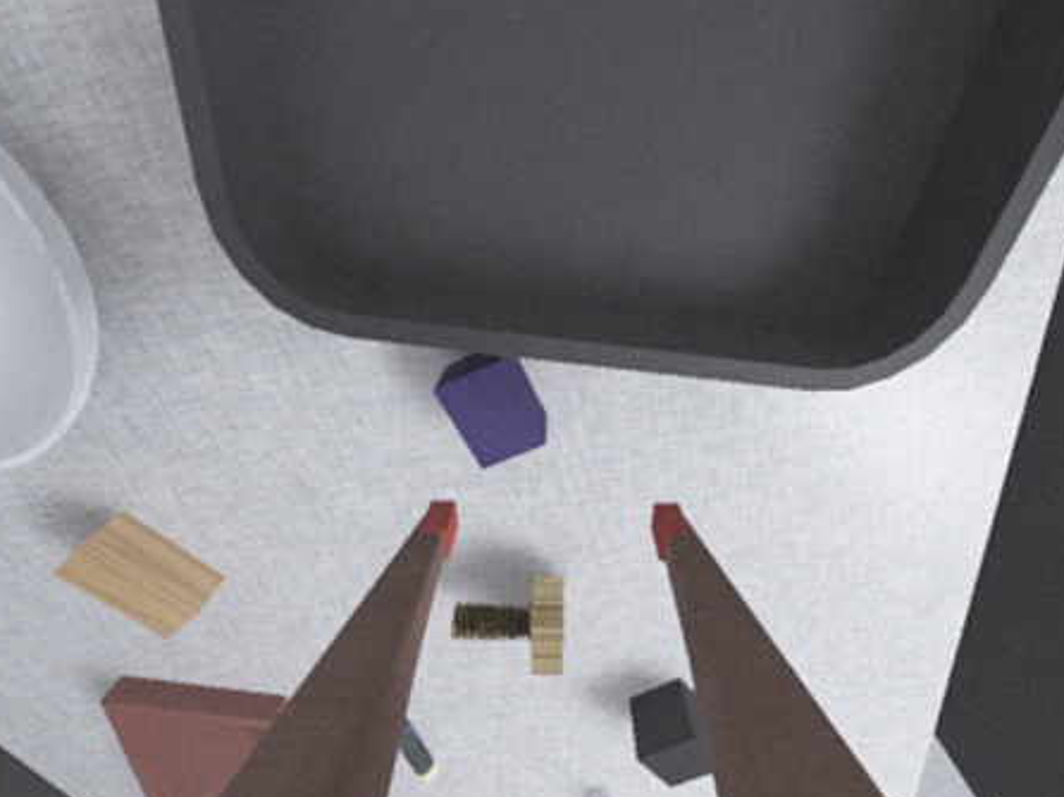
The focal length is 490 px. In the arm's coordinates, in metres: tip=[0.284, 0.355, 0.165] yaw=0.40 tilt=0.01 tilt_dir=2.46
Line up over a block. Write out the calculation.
Block: at (492, 406)
Spot straight below the gripper: (555, 410)
Offset right in the image ≈ -0.023 m
Offset up in the image ≈ 0.014 m
Image right, in the arm's axes = (cos(yaw), sin(yaw)) = (cos(0.40), sin(0.40)) = (0.921, 0.389)
Image up, in the arm's axes = (-sin(yaw), cos(yaw)) = (-0.389, 0.921)
Move = offset right · image right + offset up · image up = -0.023 · (0.921, 0.389) + 0.014 · (-0.389, 0.921) = (-0.027, 0.004) m
Goal = tip + move = (0.284, 0.355) + (-0.027, 0.004) = (0.257, 0.359) m
Distance to move = √((-0.027)² + 0.004²) = 0.027 m
Already lined up (within 0.02 m)? 0.027 ≥ 0.02, so no
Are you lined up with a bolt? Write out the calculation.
Bolt: at (518, 623)
Spot straight below the gripper: (555, 410)
Offset right in the image ≈ -0.017 m
Offset up in the image ≈ -0.105 m
Image right, in the arm's axes = (cos(yaw), sin(yaw)) = (cos(0.40), sin(0.40)) = (0.921, 0.389)
Image up, in the arm's axes = (-sin(yaw), cos(yaw)) = (-0.389, 0.921)
Move = offset right · image right + offset up · image up = -0.017 · (0.921, 0.389) + (-0.105) · (-0.389, 0.921) = (0.025, -0.103) m
Goal = tip + move = (0.284, 0.355) + (0.025, -0.103) = (0.309, 0.252) m
Distance to move = √(0.025² + (-0.103)²) = 0.106 m
Lined up (within 0.02 m)? 0.106 ≥ 0.02, so no
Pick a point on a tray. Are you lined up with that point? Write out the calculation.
Tray: at (638, 163)
Spot straight below the gripper: (555, 410)
Offset right in the image ≈ 0.028 m
Offset up in the image ≈ 0.095 m
Image right, in the arm's axes = (cos(yaw), sin(yaw)) = (cos(0.40), sin(0.40)) = (0.921, 0.389)
Image up, in the arm's axes = (-sin(yaw), cos(yaw)) = (-0.389, 0.921)
Move = offset right · image right + offset up · image up = 0.028 · (0.921, 0.389) + 0.095 · (-0.389, 0.921) = (-0.011, 0.098) m
Goal = tip + move = (0.284, 0.355) + (-0.011, 0.098) = (0.273, 0.453) m
Distance to move = √((-0.011)² + 0.098²) = 0.099 m
Lined up (within 0.02 m)? 0.099 ≥ 0.02, so no
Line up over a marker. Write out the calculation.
Marker: at (416, 752)
Spot straight below the gripper: (555, 410)
Offset right in the image ≈ -0.093 m
Offset up in the image ≈ -0.254 m
Image right, in the arm's axes = (cos(yaw), sin(yaw)) = (cos(0.40), sin(0.40)) = (0.921, 0.389)
Image up, in the arm's axes = (-sin(yaw), cos(yaw)) = (-0.389, 0.921)
Move = offset right · image right + offset up · image up = -0.093 · (0.921, 0.389) + (-0.254) · (-0.389, 0.921) = (0.013, -0.270) m
Goal = tip + move = (0.284, 0.355) + (0.013, -0.270) = (0.297, 0.085) m
Distance to move = √(0.013² + (-0.270)²) = 0.270 m
Already lined up (within 0.02 m)? 0.270 ≥ 0.02, so no
